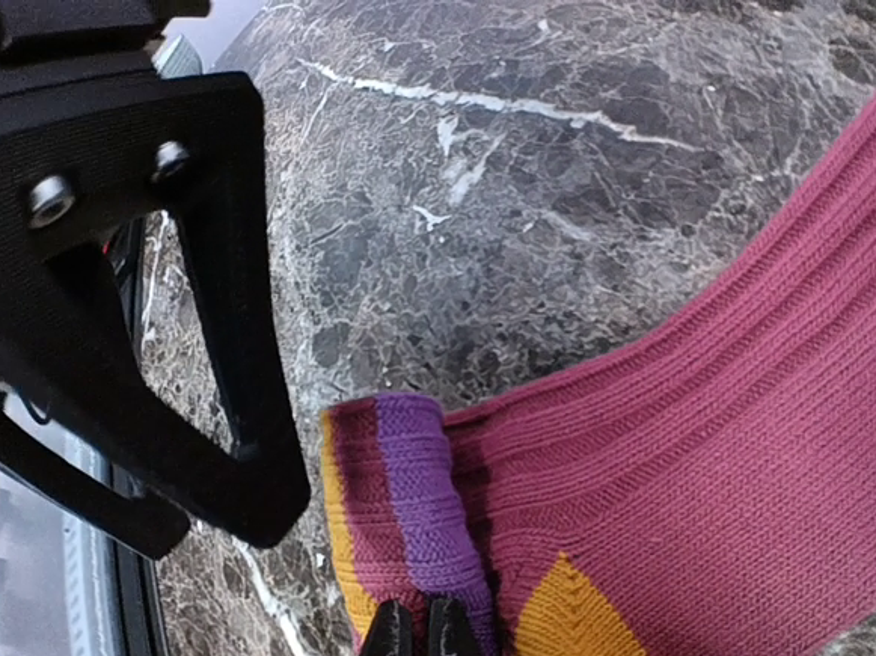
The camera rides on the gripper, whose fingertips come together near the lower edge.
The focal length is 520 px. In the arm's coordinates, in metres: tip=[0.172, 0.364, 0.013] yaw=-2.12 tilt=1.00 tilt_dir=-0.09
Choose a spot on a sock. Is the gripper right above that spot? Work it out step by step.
Sock: at (682, 508)
Going straight down, the gripper lands at: (456, 619)
Error right in the picture ≈ 0.051 m
Error up in the picture ≈ 0.018 m
Picture right, in the arm's axes = (cos(yaw), sin(yaw)) = (cos(-2.12), sin(-2.12)) = (-0.522, -0.853)
Picture up, in the arm's axes = (-sin(yaw), cos(yaw)) = (0.853, -0.522)
Move = error right × picture right + error up × picture up = 0.051 × (-0.522, -0.853) + 0.018 × (0.853, -0.522) = (-0.011, -0.053) m
Goal = tip + move = (0.172, 0.364) + (-0.011, -0.053) = (0.161, 0.311) m
Distance to move = √((-0.011)² + (-0.053)²) = 0.054 m
Lined up (within 0.02 m)? 0.054 ≥ 0.02, so no
